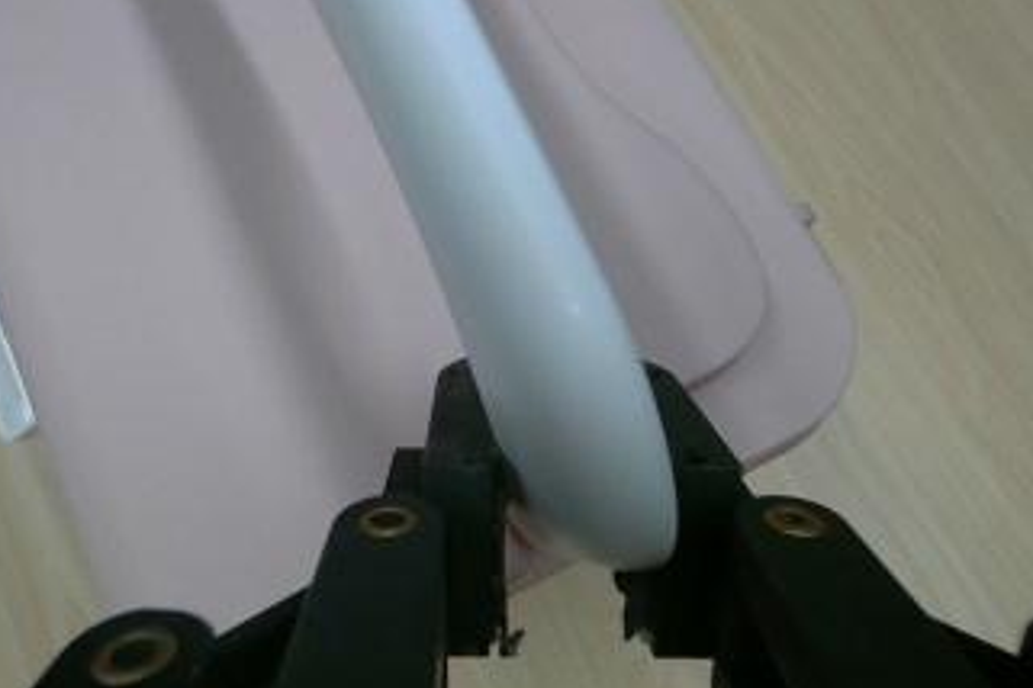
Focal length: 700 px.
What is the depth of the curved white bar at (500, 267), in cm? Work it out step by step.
True size ≈ 1.4 cm
Endpoints: (446, 290), (580, 235)
Size in pixels = √((580 − 446)² + (290 − 235)²) = 145 px
Distance from the camera = focal length × true size / size in pixels = 700 × 1.4 / 145 = 6.8 cm
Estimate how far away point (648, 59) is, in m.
0.168
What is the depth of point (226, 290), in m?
0.116
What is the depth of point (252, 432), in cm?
11.2
